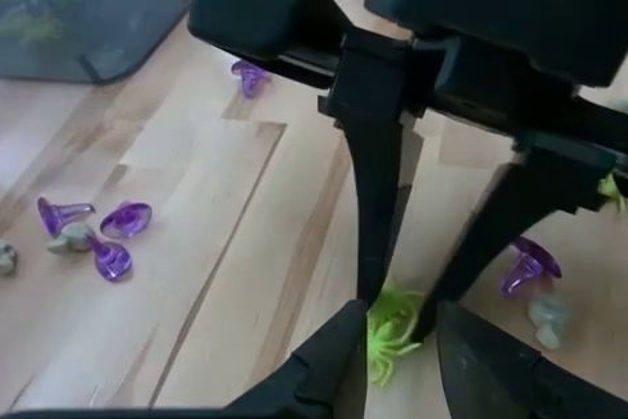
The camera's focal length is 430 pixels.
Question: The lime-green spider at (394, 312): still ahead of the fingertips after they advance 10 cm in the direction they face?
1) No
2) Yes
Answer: 1

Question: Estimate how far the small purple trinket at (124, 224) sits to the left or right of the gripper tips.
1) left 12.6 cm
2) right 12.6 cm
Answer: 1

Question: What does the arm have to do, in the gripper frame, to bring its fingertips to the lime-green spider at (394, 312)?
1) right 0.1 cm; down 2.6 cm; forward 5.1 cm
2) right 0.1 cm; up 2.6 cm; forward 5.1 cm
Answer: 1

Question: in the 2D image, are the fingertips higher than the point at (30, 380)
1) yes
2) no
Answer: 1

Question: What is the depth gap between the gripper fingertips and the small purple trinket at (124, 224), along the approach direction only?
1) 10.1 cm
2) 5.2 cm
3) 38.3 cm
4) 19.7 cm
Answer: 1

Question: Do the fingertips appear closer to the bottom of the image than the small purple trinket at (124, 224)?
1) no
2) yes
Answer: 2

